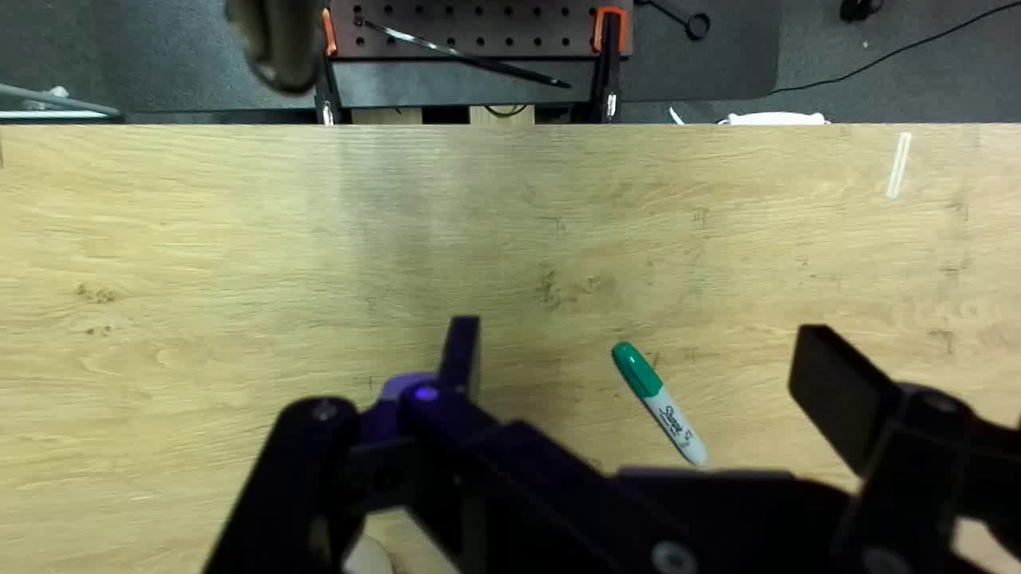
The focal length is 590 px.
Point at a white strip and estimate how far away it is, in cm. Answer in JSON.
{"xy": [898, 164], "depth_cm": 51.9}
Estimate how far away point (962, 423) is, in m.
0.11
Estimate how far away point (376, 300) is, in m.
0.46
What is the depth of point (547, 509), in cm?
8.0
